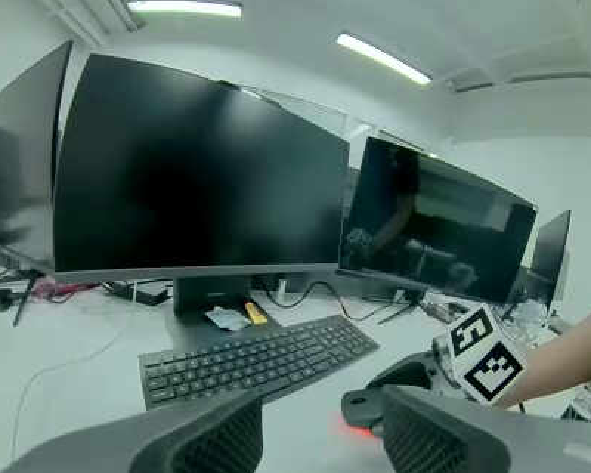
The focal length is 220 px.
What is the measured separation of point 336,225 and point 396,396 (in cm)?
47.0

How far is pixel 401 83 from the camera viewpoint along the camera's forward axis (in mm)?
2995

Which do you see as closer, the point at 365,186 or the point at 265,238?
the point at 265,238

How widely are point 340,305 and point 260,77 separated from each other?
10.283 feet

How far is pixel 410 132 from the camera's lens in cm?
317.4

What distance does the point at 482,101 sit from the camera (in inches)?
101.95

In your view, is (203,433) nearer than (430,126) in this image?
Yes

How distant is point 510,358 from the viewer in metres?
0.133

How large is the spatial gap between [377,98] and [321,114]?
0.923m

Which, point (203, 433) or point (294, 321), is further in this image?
point (294, 321)

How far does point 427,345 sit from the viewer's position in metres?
0.449

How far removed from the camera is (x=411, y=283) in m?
0.572

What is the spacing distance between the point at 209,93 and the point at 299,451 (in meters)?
0.522

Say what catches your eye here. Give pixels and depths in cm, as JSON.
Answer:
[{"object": "mouse", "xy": [365, 408], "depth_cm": 21.2}]

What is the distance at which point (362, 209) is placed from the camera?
1.820 feet

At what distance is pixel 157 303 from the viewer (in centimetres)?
45.1

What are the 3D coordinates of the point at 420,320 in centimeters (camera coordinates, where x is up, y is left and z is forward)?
(-25.3, -38.9, 59.1)

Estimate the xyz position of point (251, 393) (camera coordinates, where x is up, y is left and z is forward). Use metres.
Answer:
(-0.077, 0.024, 0.093)
